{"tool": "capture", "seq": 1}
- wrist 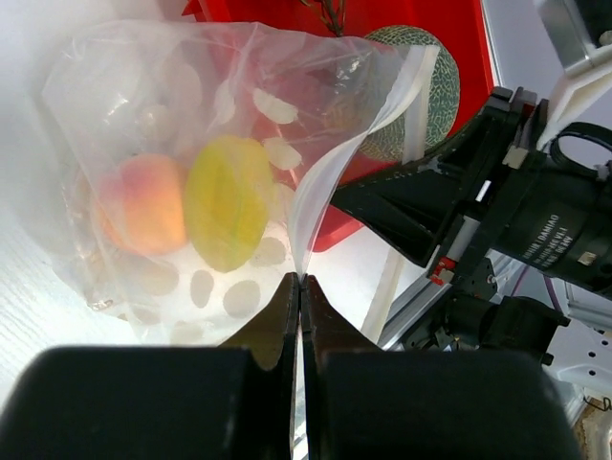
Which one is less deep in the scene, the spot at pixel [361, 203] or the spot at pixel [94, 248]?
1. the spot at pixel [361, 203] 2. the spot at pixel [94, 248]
1. the spot at pixel [361, 203]
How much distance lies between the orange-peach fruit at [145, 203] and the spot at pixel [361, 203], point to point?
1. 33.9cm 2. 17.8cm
2. 17.8cm
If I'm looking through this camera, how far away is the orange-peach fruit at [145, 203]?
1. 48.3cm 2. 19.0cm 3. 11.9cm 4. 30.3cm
4. 30.3cm
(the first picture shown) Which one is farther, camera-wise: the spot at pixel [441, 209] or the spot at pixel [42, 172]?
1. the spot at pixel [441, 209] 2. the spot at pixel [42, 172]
2. the spot at pixel [42, 172]
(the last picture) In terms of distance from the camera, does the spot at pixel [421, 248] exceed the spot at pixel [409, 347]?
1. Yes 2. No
2. No
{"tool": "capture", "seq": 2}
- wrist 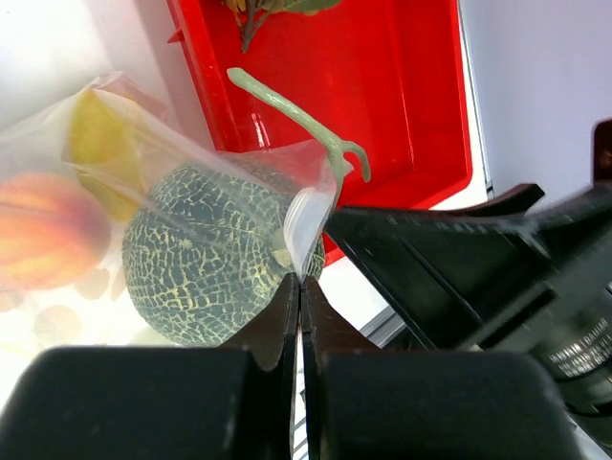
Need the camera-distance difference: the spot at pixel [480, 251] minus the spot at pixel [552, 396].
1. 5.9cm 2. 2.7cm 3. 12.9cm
3. 12.9cm
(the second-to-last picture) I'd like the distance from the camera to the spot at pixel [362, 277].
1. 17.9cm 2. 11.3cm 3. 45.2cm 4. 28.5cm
3. 45.2cm
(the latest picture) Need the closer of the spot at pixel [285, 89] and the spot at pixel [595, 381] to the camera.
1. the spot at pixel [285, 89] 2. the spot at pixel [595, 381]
2. the spot at pixel [595, 381]
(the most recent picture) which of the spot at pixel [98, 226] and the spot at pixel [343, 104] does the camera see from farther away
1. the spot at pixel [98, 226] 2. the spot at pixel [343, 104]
2. the spot at pixel [343, 104]
